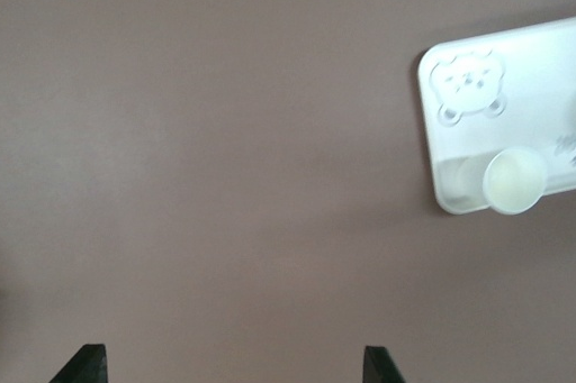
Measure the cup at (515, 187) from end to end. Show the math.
Physical size ≈ 7.6 cm
Endpoints: (515, 148), (515, 213)
Apparent size = 213 - 148 = 65 px
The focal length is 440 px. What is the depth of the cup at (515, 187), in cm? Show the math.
Depth = focal length · physical size / apparent size = 440 · 7.6 / 65 = 51.4 cm
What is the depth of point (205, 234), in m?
0.57
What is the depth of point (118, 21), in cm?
53.2
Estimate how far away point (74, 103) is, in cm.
53.9
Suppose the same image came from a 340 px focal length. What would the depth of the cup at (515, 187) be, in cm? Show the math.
Depth = focal length · physical size / apparent size = 340 · 7.6 / 65 = 39.8 cm
